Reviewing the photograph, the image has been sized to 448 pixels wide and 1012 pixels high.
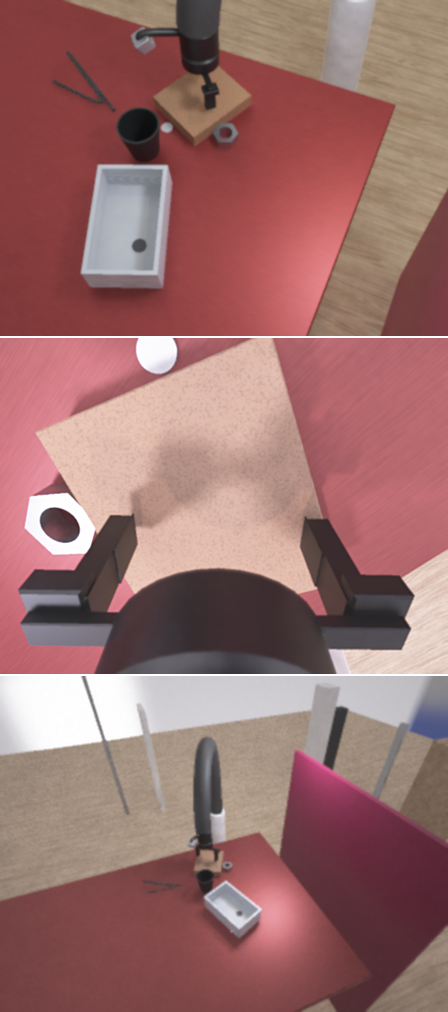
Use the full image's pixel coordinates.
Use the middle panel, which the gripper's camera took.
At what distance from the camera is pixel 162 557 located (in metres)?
0.171

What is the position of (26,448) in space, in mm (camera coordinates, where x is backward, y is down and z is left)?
(-181, -34, 117)

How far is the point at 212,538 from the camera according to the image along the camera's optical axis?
164mm

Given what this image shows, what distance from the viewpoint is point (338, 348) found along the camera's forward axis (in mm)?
148

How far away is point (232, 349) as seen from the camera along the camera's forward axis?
0.125 m

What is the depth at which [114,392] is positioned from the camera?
164 mm

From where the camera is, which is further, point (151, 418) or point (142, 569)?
point (142, 569)

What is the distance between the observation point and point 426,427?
0.527 ft

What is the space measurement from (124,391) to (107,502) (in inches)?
2.36

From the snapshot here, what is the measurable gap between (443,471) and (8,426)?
0.812 feet

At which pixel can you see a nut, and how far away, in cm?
(55, 523), 19.1 cm

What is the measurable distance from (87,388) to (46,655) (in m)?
0.225

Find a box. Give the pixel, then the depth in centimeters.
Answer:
[197,468], 14.8 centimeters

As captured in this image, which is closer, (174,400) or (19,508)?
(174,400)

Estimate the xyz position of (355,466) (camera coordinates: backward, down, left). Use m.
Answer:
(-0.172, -0.022, -0.074)

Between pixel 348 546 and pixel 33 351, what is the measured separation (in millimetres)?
210

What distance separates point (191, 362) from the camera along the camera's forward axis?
0.509 ft

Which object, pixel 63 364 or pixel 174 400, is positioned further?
pixel 63 364

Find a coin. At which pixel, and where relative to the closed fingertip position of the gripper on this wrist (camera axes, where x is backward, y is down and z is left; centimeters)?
[156,354], offset (0.2, -8.8, 3.1)

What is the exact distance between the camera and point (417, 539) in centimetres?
18.8
